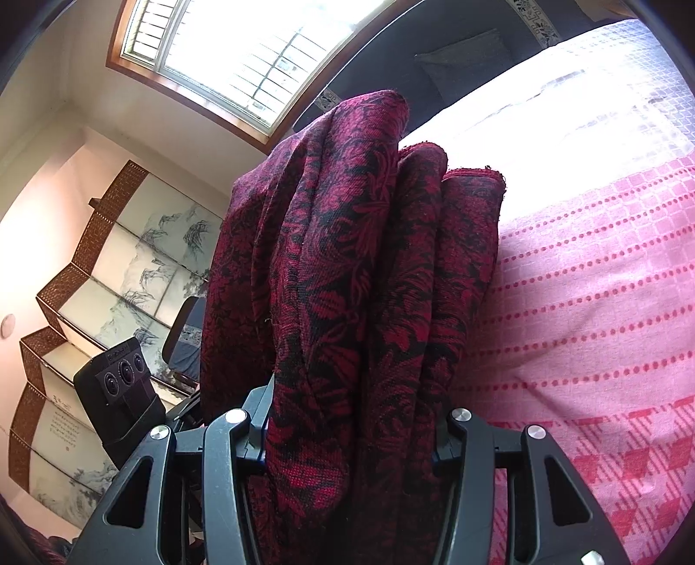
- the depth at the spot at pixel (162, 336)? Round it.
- 174 centimetres.
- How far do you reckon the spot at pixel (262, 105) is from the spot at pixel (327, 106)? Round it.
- 75 centimetres.
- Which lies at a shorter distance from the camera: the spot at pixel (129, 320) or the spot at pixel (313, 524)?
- The spot at pixel (313, 524).
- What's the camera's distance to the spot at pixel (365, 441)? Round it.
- 8 centimetres.
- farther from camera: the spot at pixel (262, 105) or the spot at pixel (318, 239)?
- The spot at pixel (262, 105).
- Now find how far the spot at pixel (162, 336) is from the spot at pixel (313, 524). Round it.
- 221 centimetres.
